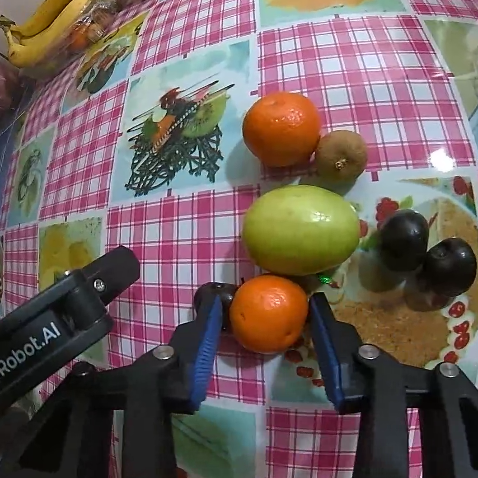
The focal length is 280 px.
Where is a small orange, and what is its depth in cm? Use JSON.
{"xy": [282, 125], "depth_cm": 12.0}
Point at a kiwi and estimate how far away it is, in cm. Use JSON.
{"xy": [339, 158], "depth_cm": 11.7}
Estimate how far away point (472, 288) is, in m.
0.109
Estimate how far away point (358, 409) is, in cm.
6.3
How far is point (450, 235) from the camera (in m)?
0.117
